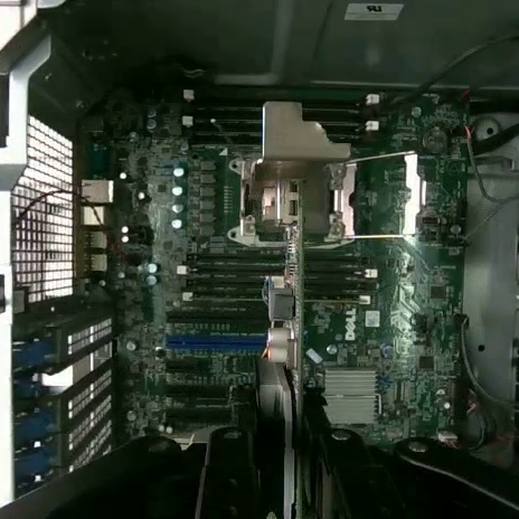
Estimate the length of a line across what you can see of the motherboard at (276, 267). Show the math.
Real size ≈ 30.1 cm
Opposite edges: (86, 265), (462, 269)
Apparent size = sqrt((462 - 86)^2 + (269 - 265)^2) = 376 px
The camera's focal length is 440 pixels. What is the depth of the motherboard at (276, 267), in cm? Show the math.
Depth = focal length * real size / apparent size = 440 * 30.1 / 376 = 35.2 cm
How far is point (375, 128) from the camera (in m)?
0.34
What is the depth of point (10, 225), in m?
0.21
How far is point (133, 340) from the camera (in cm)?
36.1
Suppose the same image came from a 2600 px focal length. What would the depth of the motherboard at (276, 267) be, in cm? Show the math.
Depth = focal length * real size / apparent size = 2600 * 30.1 / 376 = 208.1 cm
